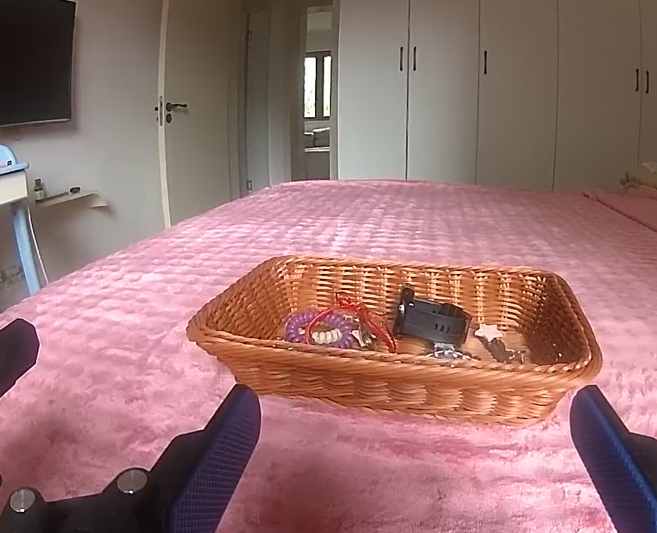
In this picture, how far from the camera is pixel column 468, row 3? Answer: roughly 1845 mm
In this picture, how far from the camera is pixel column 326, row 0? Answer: roughly 3447 mm
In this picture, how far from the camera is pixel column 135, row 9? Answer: roughly 1882 mm
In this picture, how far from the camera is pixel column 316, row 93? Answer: roughly 4563 mm
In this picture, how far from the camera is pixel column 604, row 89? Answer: roughly 1779 mm
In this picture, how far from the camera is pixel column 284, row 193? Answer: roughly 1344 mm
